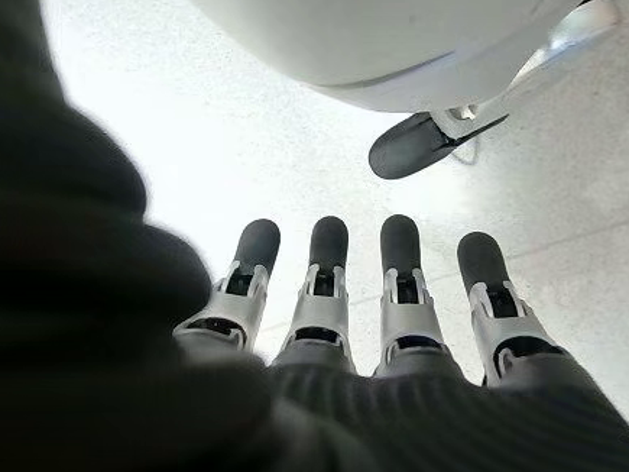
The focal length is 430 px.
Depth estimate for the spot at x=221, y=228, please. Tell me briefly.
I'd estimate 643 millimeters.
What's the range from the camera to the spot at x=623, y=0? Tell me briefly.
433 millimeters, roughly.
What's the z-distance of the spot at x=502, y=149 from the camera? Tell me briefly.
513 millimeters or so.
What's the z-distance of the spot at x=564, y=303 from the camera? Tell me briefly.
Estimated at 533 millimeters.
Give me the range from the camera to the spot at x=272, y=170. Tell me briefly.
About 600 millimeters.
Check whether the distance from the camera to the spot at x=499, y=196 exceeds 1000 millimeters.
nope
